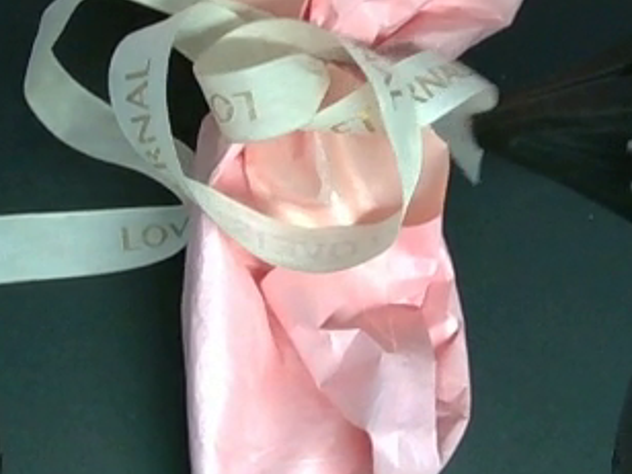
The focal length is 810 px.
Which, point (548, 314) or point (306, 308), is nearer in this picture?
point (306, 308)

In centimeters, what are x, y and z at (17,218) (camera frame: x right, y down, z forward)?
(-10.6, -0.7, 28.5)

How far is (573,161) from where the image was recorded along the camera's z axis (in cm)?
28.4

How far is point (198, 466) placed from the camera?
0.878 feet

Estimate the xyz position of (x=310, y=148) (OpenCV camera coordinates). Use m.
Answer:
(-0.002, -0.032, 0.285)

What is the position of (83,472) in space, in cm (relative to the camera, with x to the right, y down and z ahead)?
(-8.0, 8.0, 28.3)

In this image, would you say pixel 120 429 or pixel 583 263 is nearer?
pixel 120 429

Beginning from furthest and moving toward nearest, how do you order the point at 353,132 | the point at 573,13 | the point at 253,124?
1. the point at 573,13
2. the point at 353,132
3. the point at 253,124

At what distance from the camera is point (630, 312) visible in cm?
39.3

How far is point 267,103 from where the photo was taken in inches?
9.55

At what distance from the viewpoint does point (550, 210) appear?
38.3 cm

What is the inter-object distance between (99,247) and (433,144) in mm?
126

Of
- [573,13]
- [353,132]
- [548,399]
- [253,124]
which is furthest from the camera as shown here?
[573,13]

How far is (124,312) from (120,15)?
116 mm

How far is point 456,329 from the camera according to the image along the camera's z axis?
0.30 m

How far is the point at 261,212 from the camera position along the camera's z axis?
0.29m

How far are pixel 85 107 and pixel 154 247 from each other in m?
0.06

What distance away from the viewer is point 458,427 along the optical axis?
27.5cm

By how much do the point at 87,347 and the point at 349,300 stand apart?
9.4 cm

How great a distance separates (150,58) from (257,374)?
0.11 meters

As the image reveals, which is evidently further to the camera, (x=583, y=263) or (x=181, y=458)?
(x=583, y=263)

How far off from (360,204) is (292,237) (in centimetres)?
3.4

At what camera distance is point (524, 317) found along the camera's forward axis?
36.7 cm
